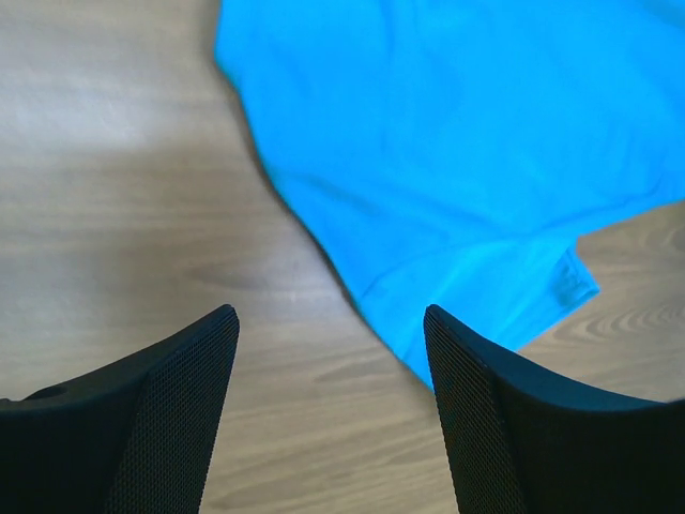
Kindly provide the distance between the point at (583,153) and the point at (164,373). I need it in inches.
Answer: It comes to 11.7 in.
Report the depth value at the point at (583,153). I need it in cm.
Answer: It's 28.3 cm away.
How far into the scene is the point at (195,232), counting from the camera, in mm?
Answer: Around 197 mm.
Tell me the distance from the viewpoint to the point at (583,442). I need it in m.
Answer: The depth is 0.049 m.
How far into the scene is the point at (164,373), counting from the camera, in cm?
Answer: 8.8 cm, roughly.
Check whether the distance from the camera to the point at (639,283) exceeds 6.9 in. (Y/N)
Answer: Y.
